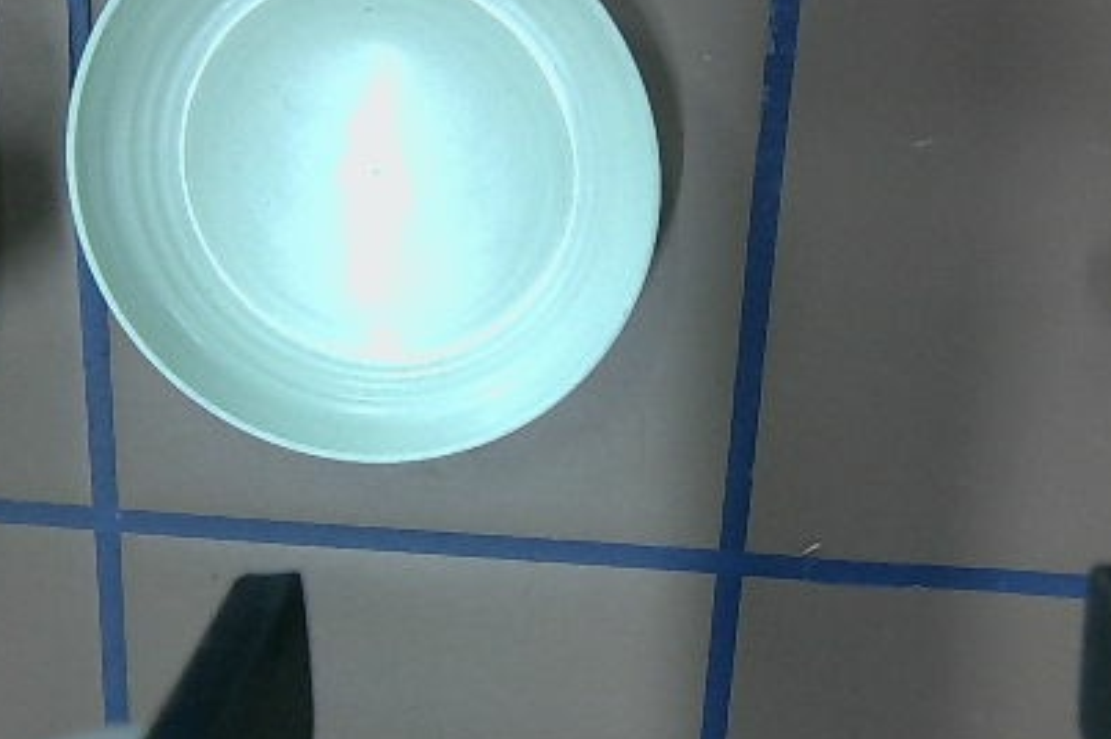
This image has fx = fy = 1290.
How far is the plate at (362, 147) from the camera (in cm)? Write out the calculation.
True size ≈ 19.7 cm
Opposite edges: (67, 168), (657, 168)
Apparent size = 657 - 67 = 590 px
Depth = focal length * true size / apparent size = 1290 * 19.7 / 590 = 43.1 cm
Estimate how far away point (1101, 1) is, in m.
0.426
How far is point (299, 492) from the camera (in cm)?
48.9
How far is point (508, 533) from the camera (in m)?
0.491
